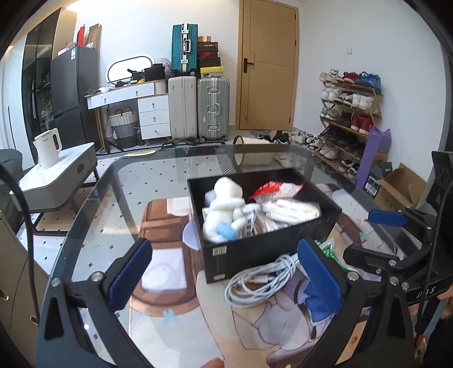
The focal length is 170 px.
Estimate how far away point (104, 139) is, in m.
1.816
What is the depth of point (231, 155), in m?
0.522
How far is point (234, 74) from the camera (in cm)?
195.7
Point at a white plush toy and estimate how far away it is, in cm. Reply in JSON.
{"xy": [225, 219], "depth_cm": 17.4}
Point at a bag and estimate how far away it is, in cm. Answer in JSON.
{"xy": [213, 90], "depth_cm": 160.3}
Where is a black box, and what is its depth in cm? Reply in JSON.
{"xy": [224, 260], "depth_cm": 15.8}
